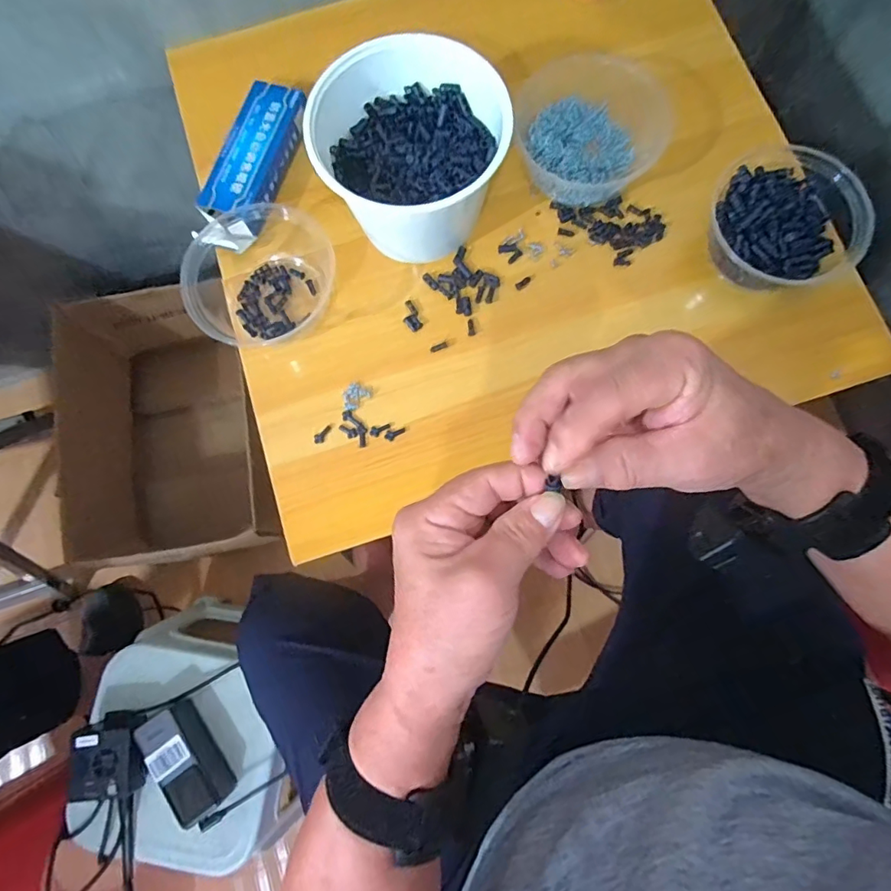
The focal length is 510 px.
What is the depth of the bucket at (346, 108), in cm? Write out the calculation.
Endpoints: (410, 33), (410, 264)
Actual span ≈ 20.9 cm
Apparent span = 264 − 33 = 231 px
Depth = focal length × actual span ÷ apparent span = 510 × 20.9 ÷ 231 = 46.1 cm
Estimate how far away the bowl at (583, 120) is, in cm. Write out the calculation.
Endpoints: (515, 129), (672, 129)
Actual span ≈ 15.1 cm
Apparent span = 672 − 515 = 157 px
Depth = focal length × actual span ÷ apparent span = 510 × 15.1 ÷ 157 = 49.1 cm
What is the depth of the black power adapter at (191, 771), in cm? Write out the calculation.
Endpoints: (156, 713), (214, 811)
Actual span ≈ 13.9 cm
Apparent span = √((214 − 156)² + (811 − 713)²) = 114 px
Depth = focal length × actual span ÷ apparent span = 510 × 13.9 ÷ 114 = 62.2 cm
